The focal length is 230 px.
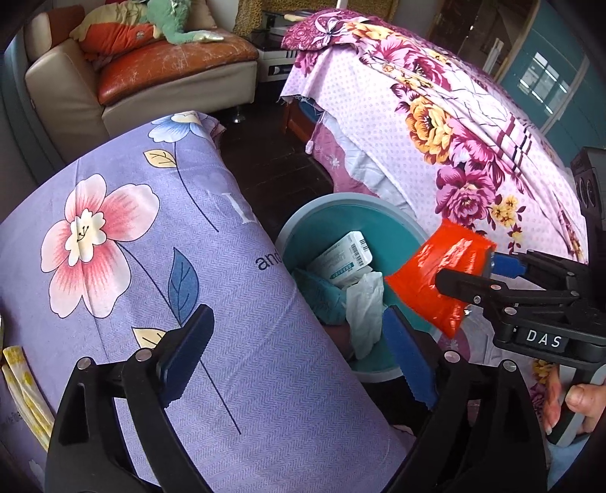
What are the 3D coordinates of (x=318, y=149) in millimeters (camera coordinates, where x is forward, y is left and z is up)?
(610, -61, 272)

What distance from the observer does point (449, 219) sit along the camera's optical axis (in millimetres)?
330

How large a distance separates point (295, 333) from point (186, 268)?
9.7cm

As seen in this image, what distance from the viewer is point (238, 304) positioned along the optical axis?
0.16 m

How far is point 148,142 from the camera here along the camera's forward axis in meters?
0.22

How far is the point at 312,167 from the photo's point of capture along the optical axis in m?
0.92

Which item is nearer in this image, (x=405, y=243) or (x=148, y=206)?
(x=148, y=206)

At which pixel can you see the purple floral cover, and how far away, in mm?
(152,266), 164 mm

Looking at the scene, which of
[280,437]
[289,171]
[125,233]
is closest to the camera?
[280,437]

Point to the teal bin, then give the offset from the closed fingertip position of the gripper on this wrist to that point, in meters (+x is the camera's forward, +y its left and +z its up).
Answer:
[383,216], offset (0.185, -0.124, 0.078)

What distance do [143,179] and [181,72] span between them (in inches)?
27.17

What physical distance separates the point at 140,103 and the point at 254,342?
876 millimetres

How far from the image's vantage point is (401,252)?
13.05 inches

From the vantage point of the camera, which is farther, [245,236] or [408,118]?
[408,118]

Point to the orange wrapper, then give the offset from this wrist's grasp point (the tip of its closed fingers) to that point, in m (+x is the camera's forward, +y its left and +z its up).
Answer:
(432,273), offset (0.025, -0.104, 0.014)

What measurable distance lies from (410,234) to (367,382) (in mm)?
209

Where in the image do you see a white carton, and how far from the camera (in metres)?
(343, 258), 0.370 metres

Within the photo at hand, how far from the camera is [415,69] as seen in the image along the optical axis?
281 mm

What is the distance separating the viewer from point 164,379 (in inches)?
2.43

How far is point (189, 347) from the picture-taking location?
8.3cm

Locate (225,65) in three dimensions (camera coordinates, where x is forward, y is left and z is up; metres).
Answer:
(0.644, 0.262, 0.674)
